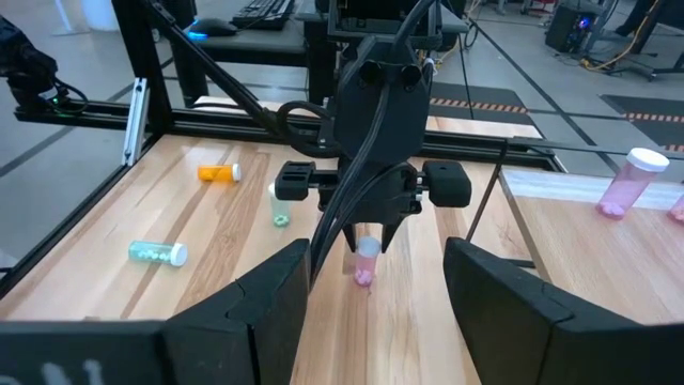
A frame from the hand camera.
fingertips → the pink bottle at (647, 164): 0.292 m.
